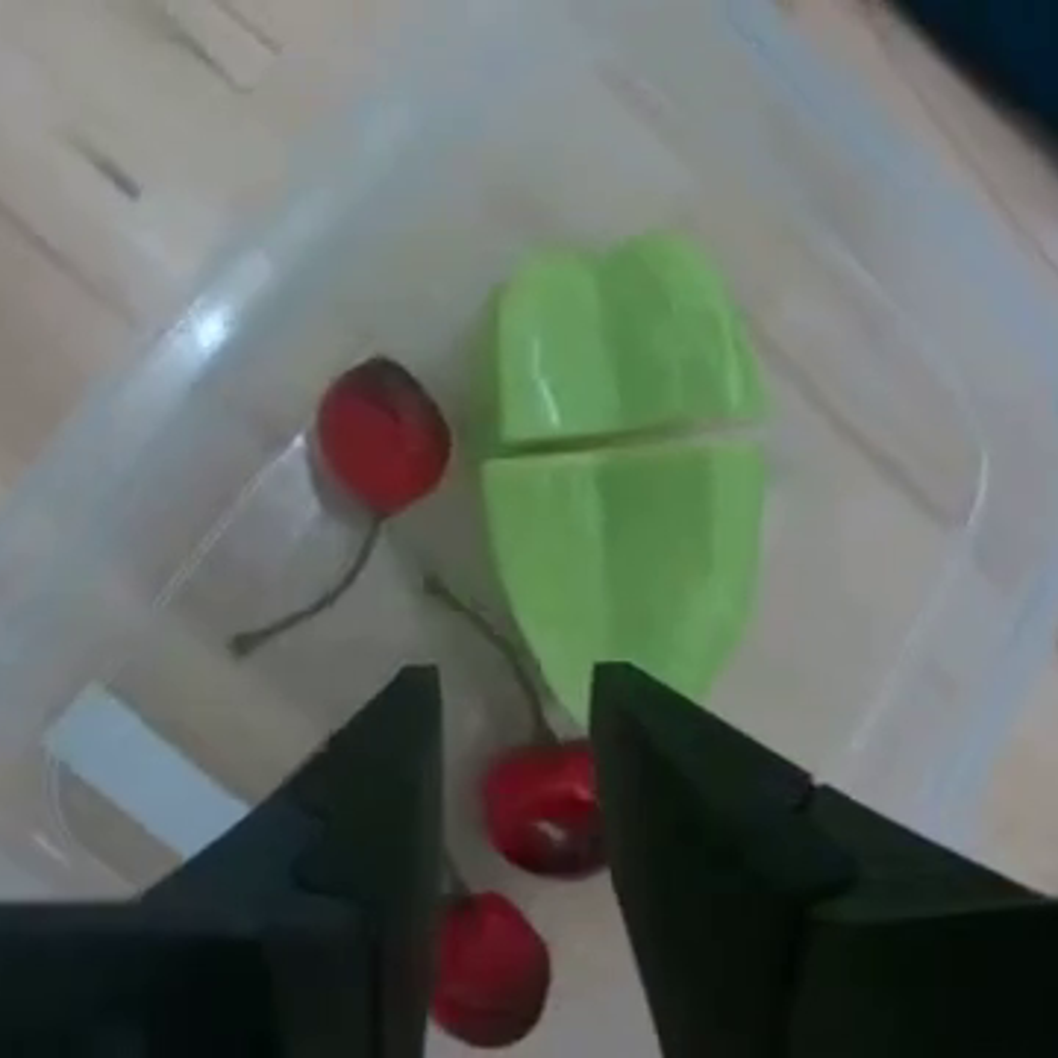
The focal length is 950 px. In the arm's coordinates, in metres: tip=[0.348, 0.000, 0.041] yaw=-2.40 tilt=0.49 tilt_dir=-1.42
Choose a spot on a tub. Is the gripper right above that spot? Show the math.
Tub: at (953, 351)
Going straight down, the gripper lands at: (390, 651)
Error right in the picture: about 0.128 m
Error up in the picture: about 0.063 m
Picture right, in the arm's axes = (cos(yaw), sin(yaw)) = (cos(-2.40), sin(-2.40)) = (-0.737, -0.675)
Picture up, in the arm's axes = (-sin(yaw), cos(yaw)) = (0.675, -0.737)
Move = error right * picture right + error up * picture up = 0.128 * (-0.737, -0.675) + 0.063 * (0.675, -0.737) = (-0.052, -0.133) m
Target = tip + move = (0.348, 0.000) + (-0.052, -0.133) = (0.296, -0.133) m
Distance to move = sqrt((-0.052)^2 + (-0.133)^2) = 0.143 m
Lined up (within 0.02 m)? 0.143 >= 0.02, so no
